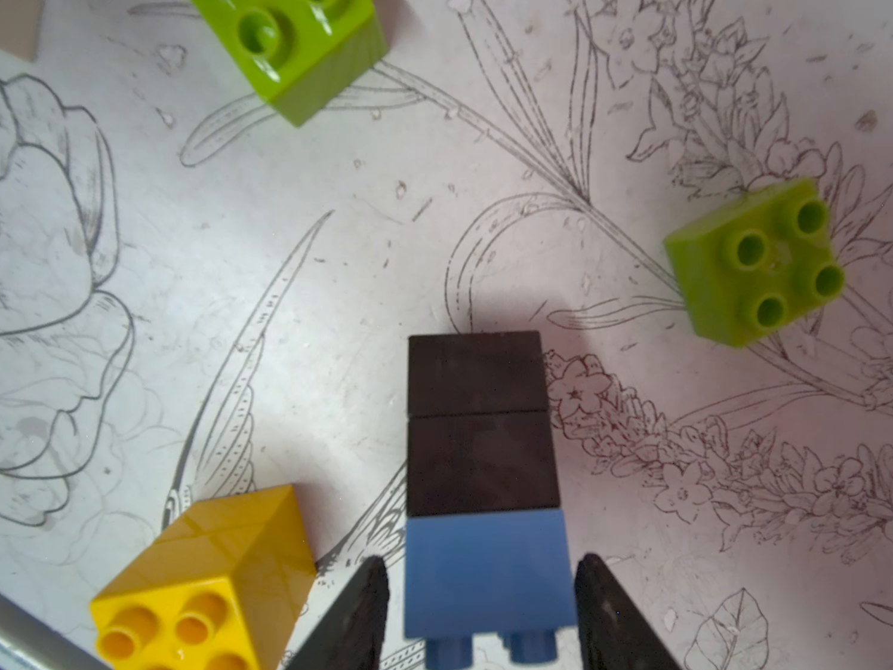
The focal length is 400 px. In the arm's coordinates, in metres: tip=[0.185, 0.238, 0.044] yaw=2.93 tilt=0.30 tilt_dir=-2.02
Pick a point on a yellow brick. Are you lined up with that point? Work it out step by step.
Yellow brick: at (198, 608)
Spot straight below the gripper: (484, 580)
Offset right in the image ≈ -0.063 m
Offset up in the image ≈ -0.001 m
Image right, in the arm's axes = (cos(yaw), sin(yaw)) = (cos(2.93), sin(2.93)) = (-0.978, 0.210)
Image up, in the arm's axes = (-sin(yaw), cos(yaw)) = (-0.210, -0.978)
Move = offset right × image right + offset up × image up = -0.063 × (-0.978, 0.210) + (-0.001) × (-0.210, -0.978) = (0.062, -0.012) m
Goal = tip + move = (0.185, 0.238) + (0.062, -0.012) = (0.247, 0.226) m
Length of the move = √(0.062² + (-0.012)²) = 0.063 m
Lined up (within 0.02 m)? 0.063 ≥ 0.02, so no
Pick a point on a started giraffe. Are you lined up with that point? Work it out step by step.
Started giraffe: at (479, 427)
Spot straight below the gripper: (484, 580)
Offset right in the image ≈ -0.001 m
Offset up in the image ≈ 0.035 m
Image right, in the arm's axes = (cos(yaw), sin(yaw)) = (cos(2.93), sin(2.93)) = (-0.978, 0.210)
Image up, in the arm's axes = (-sin(yaw), cos(yaw)) = (-0.210, -0.978)
Move = offset right × image right + offset up × image up = -0.001 × (-0.978, 0.210) + 0.035 × (-0.210, -0.978) = (-0.006, -0.034) m
Goal = tip + move = (0.185, 0.238) + (-0.006, -0.034) = (0.179, 0.204) m
Length of the move = √((-0.006)² + (-0.034)²) = 0.035 m
Lined up (within 0.02 m)? 0.035 ≥ 0.02, so no
